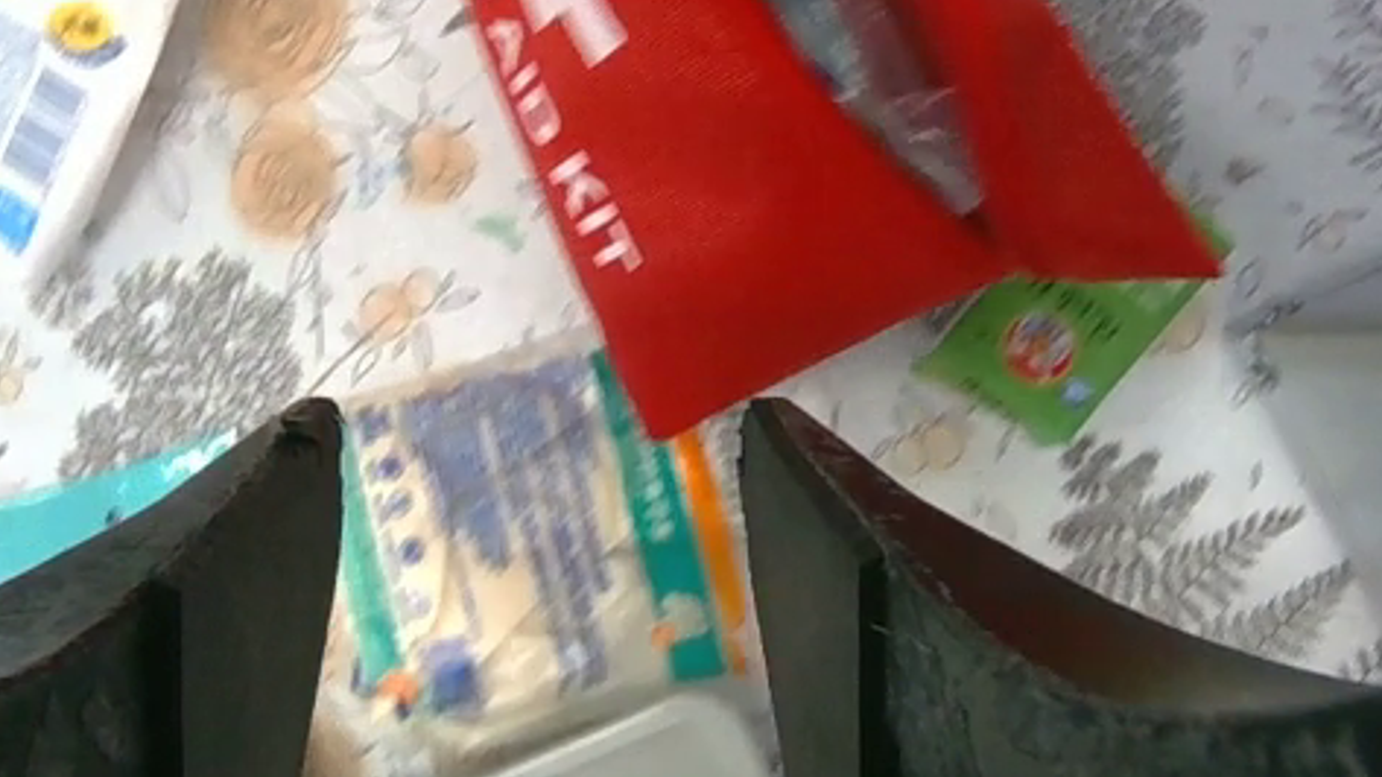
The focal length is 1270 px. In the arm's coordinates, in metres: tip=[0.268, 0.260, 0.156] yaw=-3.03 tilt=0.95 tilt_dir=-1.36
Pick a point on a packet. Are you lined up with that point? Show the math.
Packet: pixel (536, 527)
Going straight down, the gripper lands at: (625, 399)
Error right in the picture ≈ -0.023 m
Error up in the picture ≈ -0.031 m
Picture right, in the arm's axes = (cos(yaw), sin(yaw)) = (cos(-3.03), sin(-3.03)) = (-0.994, -0.111)
Picture up, in the arm's axes = (-sin(yaw), cos(yaw)) = (0.111, -0.994)
Move = error right × picture right + error up × picture up = -0.023 × (-0.994, -0.111) + (-0.031) × (0.111, -0.994) = (0.019, 0.033) m
Target = tip + move = (0.268, 0.260) + (0.019, 0.033) = (0.287, 0.293) m
Length of the move = √(0.019² + 0.033²) = 0.038 m
Lined up (within 0.02 m)? 0.038 ≥ 0.02, so no
